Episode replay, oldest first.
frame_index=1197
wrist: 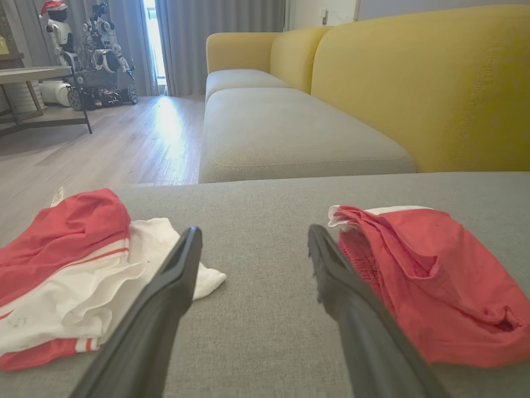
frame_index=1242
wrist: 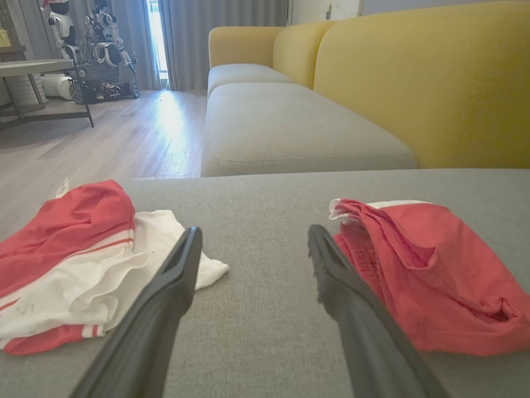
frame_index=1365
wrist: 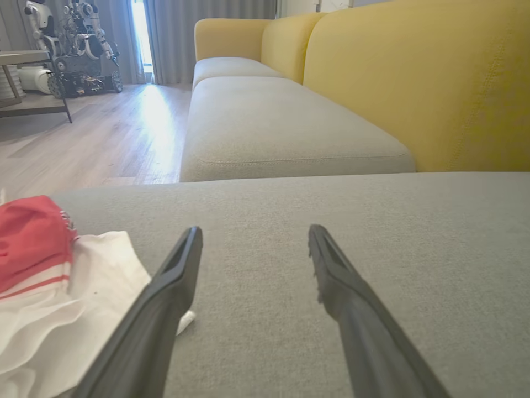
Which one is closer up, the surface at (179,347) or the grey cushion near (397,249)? The surface at (179,347)
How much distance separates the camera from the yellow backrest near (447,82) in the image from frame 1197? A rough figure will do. 67 cm
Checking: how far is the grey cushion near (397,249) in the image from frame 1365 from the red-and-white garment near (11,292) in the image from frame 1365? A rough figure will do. 33 cm
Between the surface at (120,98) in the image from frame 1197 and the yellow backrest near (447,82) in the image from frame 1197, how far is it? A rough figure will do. 313 cm
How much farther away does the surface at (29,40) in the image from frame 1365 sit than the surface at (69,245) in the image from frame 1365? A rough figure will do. 253 cm
